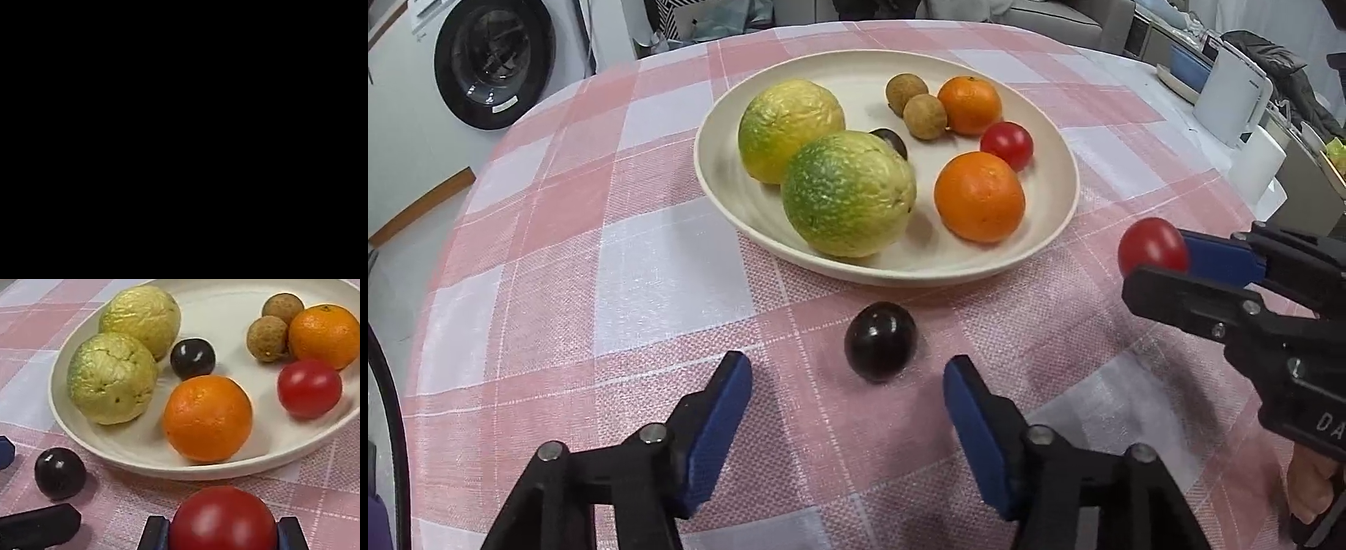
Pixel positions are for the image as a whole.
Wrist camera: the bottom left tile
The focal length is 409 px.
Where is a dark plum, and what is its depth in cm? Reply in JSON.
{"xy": [191, 358], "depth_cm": 21.9}
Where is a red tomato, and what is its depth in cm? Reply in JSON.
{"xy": [222, 539], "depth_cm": 10.6}
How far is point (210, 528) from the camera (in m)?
0.107
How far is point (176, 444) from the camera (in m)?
0.180
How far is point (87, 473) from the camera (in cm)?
20.1
